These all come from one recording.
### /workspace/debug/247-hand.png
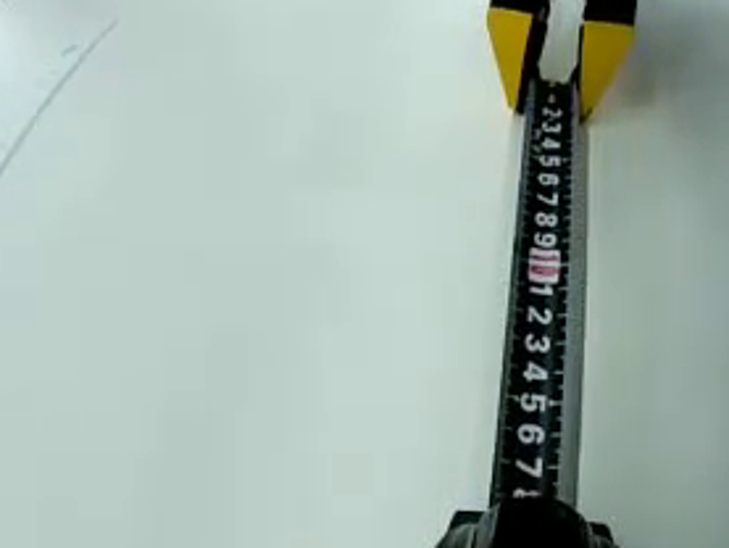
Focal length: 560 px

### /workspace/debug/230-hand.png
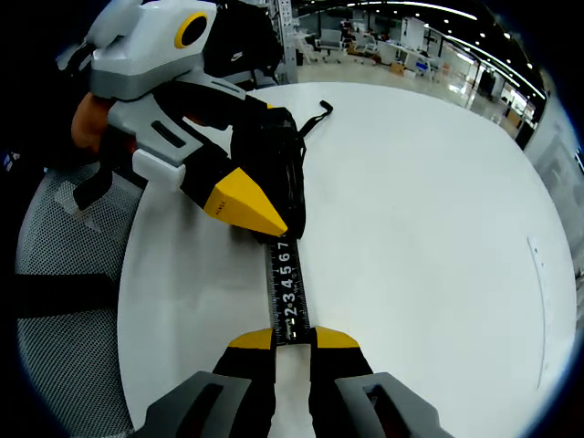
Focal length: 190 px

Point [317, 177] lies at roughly 190 millimeters from the camera.
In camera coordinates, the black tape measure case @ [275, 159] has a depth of 120 millimeters.
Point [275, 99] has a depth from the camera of 304 millimeters.
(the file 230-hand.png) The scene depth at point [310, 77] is 2169 millimeters.
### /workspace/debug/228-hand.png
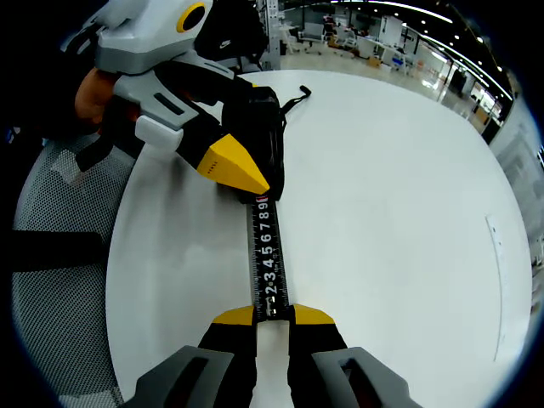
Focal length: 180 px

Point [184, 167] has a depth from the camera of 197 millimeters.
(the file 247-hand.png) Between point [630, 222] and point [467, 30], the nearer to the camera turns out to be point [630, 222].
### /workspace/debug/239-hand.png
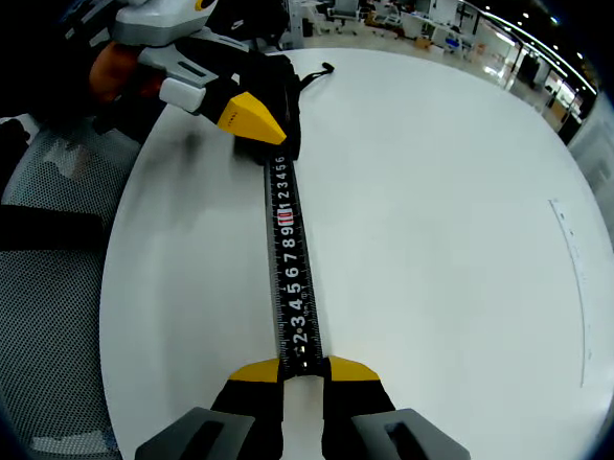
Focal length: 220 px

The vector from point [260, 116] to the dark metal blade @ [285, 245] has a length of 93 millimeters.
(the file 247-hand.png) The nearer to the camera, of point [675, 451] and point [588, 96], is point [675, 451].
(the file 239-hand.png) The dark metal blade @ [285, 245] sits 132 millimeters from the camera.
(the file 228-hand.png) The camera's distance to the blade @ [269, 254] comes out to 123 millimeters.
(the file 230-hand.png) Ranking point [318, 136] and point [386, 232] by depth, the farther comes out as point [318, 136].
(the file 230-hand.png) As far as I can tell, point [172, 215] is 188 millimeters from the camera.
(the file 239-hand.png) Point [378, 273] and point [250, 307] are 89 millimeters apart.
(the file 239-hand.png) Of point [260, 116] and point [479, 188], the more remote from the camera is point [479, 188].
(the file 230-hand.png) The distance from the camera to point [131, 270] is 158 millimeters.
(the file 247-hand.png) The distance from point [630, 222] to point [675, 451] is 96 millimeters.
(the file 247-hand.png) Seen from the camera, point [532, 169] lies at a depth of 219 millimeters.
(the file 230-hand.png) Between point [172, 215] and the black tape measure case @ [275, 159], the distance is 146 millimeters.
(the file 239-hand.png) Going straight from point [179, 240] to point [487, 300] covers 258 millimeters.
